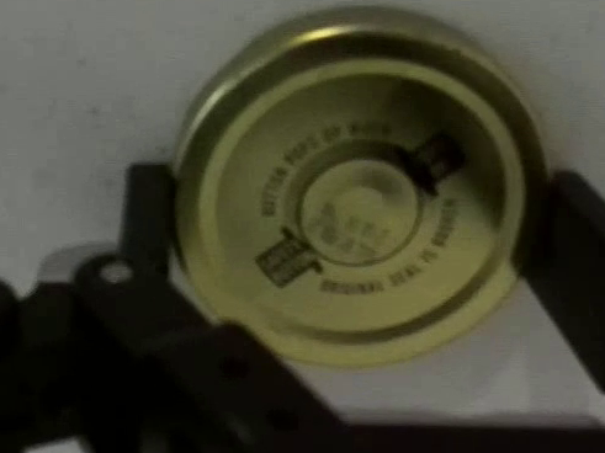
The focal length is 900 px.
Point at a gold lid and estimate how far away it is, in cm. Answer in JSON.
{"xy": [361, 154], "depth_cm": 14.9}
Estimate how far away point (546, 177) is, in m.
0.150
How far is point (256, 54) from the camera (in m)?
0.145
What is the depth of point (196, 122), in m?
0.148
